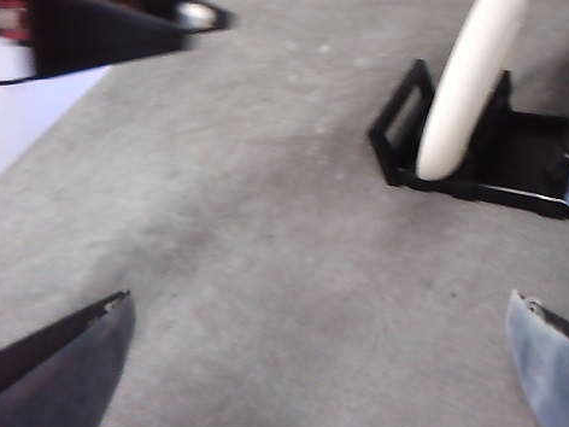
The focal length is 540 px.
Estimate the distance between the camera and pixel (x=438, y=361). Tell me briefly.
43.9 centimetres.
I'd like to know which is nearer the camera: pixel (x=253, y=303) or pixel (x=486, y=385). Tell me briefly.
That would be pixel (x=486, y=385).
Along the camera's viewing axis, how much farther is pixel (x=259, y=210) than pixel (x=382, y=122)? Tell me briefly.
By about 10.0 centimetres.
In three-dimensional space, how far apart are pixel (x=477, y=76) and pixel (x=63, y=224)? Tell me briefly.
Around 58.7 centimetres.
Could you figure out which of pixel (x=63, y=224) and pixel (x=477, y=76) is farther away? Tell me briefly.
Pixel (x=63, y=224) is the farther one.
Could you work out the distance between pixel (x=438, y=361) and pixel (x=486, y=385)? Tell me briefly.
I'd say 4.2 centimetres.
